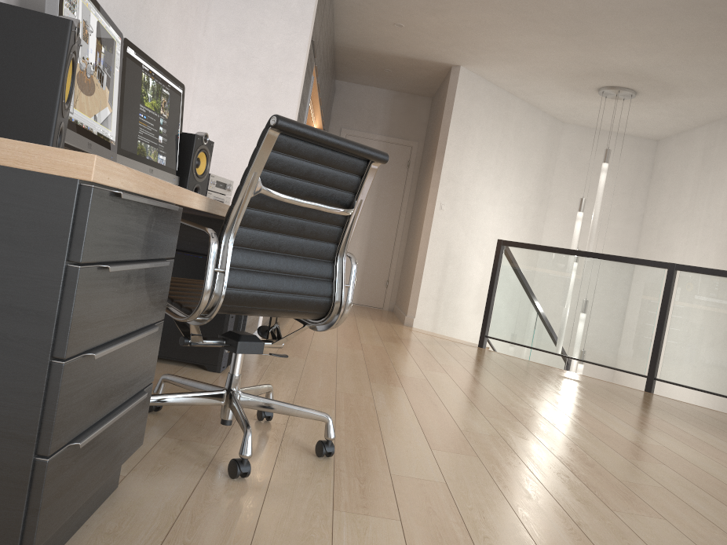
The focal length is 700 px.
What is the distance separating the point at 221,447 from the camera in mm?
2161

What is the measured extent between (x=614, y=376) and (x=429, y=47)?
481cm

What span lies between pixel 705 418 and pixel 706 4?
2739mm

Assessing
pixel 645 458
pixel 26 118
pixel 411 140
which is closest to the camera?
pixel 26 118

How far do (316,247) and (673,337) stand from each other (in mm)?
3978

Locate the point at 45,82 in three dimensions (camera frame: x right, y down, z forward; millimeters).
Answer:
(-719, -430, 1575)

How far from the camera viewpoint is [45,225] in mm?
1068

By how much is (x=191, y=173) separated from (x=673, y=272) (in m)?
3.76

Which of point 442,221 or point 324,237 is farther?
point 442,221

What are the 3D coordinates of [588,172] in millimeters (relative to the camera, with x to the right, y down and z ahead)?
(2826, -1258, 8742)

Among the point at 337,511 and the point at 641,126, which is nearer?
the point at 337,511

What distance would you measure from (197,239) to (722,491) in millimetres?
2547

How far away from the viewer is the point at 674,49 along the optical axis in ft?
18.2

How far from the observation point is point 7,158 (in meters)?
1.06

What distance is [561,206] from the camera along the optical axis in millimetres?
8748

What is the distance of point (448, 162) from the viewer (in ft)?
23.4

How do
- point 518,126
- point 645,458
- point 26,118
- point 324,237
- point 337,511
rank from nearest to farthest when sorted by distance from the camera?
point 26,118, point 337,511, point 324,237, point 645,458, point 518,126

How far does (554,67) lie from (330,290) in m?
5.14

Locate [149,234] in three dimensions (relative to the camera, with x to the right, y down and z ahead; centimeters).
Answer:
(-44, -8, 144)

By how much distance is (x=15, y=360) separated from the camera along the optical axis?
107 centimetres

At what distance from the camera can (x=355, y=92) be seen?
339 inches

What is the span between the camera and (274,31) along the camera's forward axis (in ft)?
13.2

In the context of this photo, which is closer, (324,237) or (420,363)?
(324,237)
